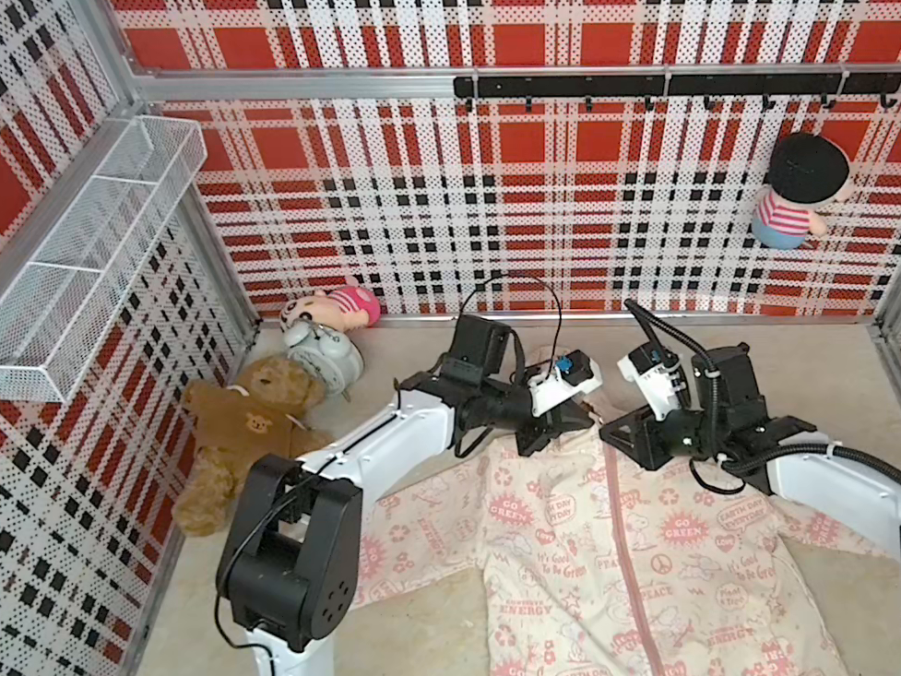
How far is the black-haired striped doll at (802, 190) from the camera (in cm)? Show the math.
Opposite edges: (789, 249), (816, 132)
True span ≈ 16.5 cm
Span in the image = √((816 − 789)² + (249 − 132)²) = 120 px
Focal length ≈ 680 px
Depth = focal length × true span / span in the image = 680 × 16.5 / 120 = 93.5 cm
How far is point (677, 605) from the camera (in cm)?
89.6
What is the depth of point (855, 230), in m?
1.14
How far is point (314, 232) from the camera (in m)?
1.13
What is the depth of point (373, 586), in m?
0.90
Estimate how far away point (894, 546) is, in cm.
53.8
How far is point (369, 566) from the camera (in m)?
0.92
